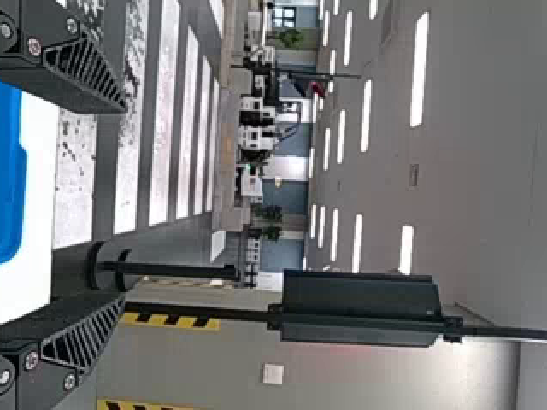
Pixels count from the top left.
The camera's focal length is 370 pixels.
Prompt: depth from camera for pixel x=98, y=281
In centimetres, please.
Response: 230.1 cm.

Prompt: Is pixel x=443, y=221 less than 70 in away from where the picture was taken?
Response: No.

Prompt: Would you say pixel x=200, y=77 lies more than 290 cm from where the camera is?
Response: Yes.

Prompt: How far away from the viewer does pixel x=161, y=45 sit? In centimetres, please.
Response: 321.7 cm.

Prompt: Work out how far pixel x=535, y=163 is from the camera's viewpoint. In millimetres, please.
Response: 2385 mm.

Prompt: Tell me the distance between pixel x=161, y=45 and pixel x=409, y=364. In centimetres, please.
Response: 317.5 cm.

